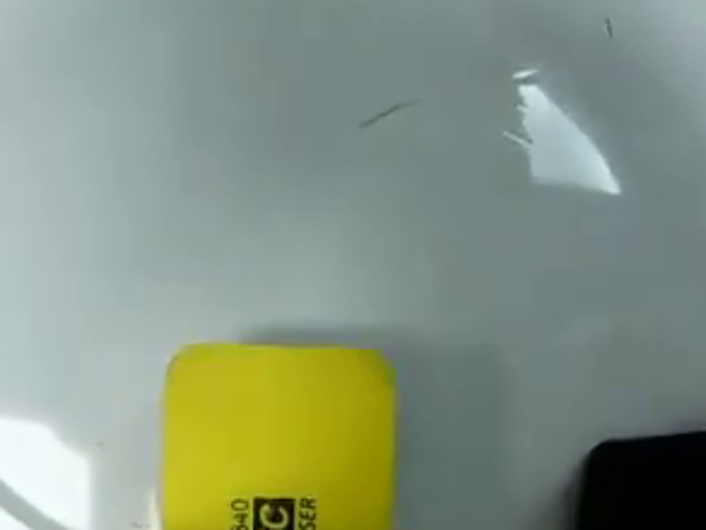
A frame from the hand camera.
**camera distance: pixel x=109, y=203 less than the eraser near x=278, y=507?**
No.

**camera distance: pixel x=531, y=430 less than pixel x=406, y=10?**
Yes.

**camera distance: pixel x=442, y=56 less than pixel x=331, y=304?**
No.

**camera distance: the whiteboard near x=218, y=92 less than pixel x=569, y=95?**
Yes.

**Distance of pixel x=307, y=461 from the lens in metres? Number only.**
0.090

